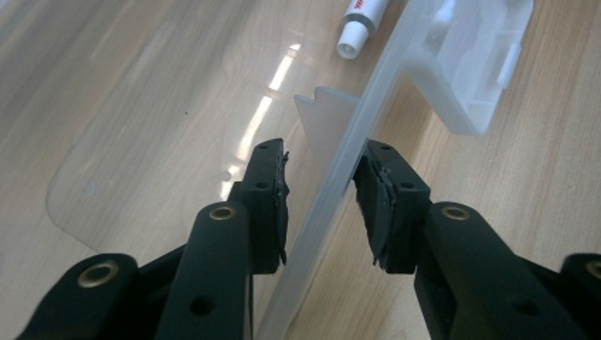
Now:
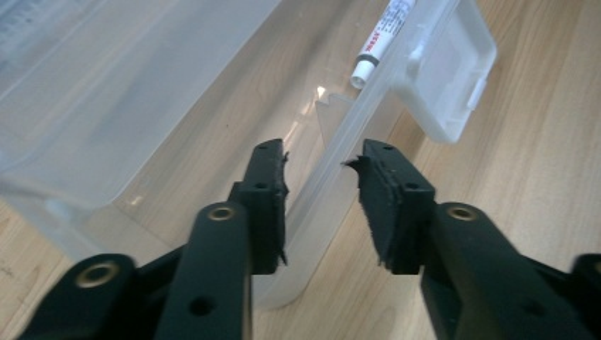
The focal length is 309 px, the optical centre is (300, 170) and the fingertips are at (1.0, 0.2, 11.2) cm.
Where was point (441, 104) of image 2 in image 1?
[460, 79]
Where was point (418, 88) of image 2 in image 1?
[441, 64]
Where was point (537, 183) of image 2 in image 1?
[568, 169]
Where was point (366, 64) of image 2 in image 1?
[356, 26]
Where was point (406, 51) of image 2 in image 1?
[428, 10]
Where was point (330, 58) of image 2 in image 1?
[310, 20]
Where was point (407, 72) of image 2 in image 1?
[427, 42]
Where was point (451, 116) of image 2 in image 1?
[474, 97]
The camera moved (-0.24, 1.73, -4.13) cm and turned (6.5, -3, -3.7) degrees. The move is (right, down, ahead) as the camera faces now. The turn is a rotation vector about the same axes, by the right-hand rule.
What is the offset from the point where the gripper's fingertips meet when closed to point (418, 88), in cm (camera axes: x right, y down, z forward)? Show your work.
Match in image 1: (441, 64)
Lens distortion: small
Without the rotation = (441, 64) rotated by (-6.5, 3, 3.7) degrees = (462, 109)
Disparity in x = 462 - 418 = 44 px
Pixels from centre = 462 - 300 = 162 px
Depth = (focal length * move right - pixels from centre * move ahead) / disparity = (309 * (-0.24) - 162 * (-4.13)) / 44 = (-74.16 - (-669.06)) / 44 = 594.9 / 44 = 13.5 cm
Right of the camera = (x - centre x) * depth / focal length = (418 - 300) * 13.5 / 309 = 5.2 cm
Down from the camera = (y - centre y) * depth / focal length = (88 - 170) * 13.5 / 309 = -3.6 cm
From the fingertips = (right, down, depth) - fingertips = (5.2, -3.6, 13.5) - (1.0, 0.2, 11.2) = (4.2, -3.8, 2.3) cm
If I closed now, would that point be between the fingertips? no
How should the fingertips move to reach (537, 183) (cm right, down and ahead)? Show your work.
Match in image 1: (568, 169)
Lens distortion: small
Without the rotation = (568, 169) rotated by (-6.5, 3, 3.7) degrees = (599, 224)
Disparity in x = 599 - 537 = 62 px
Pixels from centre = 599 - 300 = 299 px
Depth = (focal length * move right - pixels from centre * move ahead) / disparity = (309 * (-0.24) - 299 * (-4.13)) / 62 = (-74.16 - (-1234.87)) / 62 = 1160.71 / 62 = 18.7 cm
Right of the camera ≈ 14.5 cm
Down from the camera ≈ 0.8 cm
From the fingertips = (right, down, depth) - fingertips = (14.5, 0.8, 18.7) - (1.0, 0.2, 11.2) = (13.5, 0.6, 7.5) cm
If I closed now, would that point be between the fingertips? no
